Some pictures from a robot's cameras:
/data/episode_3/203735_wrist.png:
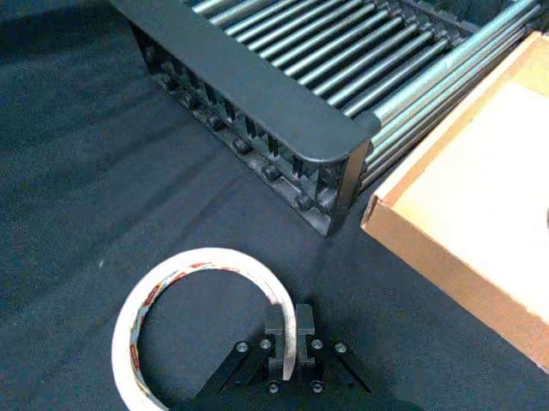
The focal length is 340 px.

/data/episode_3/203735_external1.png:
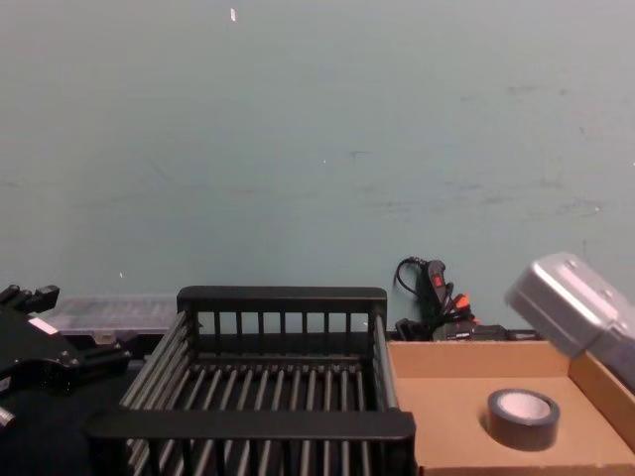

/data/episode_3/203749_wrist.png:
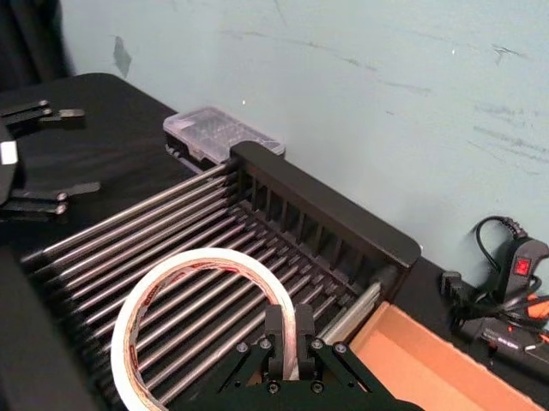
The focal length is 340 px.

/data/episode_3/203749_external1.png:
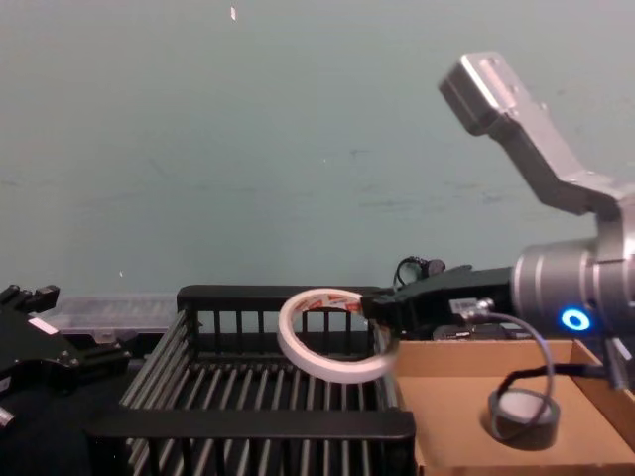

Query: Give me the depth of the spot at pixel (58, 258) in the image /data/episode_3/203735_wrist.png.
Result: Roughly 0.213 m.
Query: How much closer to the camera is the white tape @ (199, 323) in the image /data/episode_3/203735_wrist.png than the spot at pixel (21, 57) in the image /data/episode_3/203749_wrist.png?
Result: 0.570 m.
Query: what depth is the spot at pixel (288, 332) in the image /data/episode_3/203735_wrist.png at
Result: Roughly 0.175 m.
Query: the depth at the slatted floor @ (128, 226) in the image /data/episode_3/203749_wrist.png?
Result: Roughly 0.303 m.
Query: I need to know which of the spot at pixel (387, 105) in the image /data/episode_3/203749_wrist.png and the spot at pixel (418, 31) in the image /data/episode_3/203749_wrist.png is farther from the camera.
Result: The spot at pixel (387, 105) in the image /data/episode_3/203749_wrist.png.
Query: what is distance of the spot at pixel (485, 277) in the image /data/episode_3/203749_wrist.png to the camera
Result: Roughly 0.338 m.
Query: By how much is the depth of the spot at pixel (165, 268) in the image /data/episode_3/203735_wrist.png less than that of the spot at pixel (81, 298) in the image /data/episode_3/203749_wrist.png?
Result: 0.107 m.
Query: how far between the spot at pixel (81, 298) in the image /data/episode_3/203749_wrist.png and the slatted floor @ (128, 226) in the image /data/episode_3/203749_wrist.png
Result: Roughly 0.077 m.
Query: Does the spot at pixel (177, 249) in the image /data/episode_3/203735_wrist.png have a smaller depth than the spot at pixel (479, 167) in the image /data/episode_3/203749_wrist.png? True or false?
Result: True.
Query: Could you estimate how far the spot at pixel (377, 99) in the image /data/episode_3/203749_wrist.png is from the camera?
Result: Roughly 0.332 m.
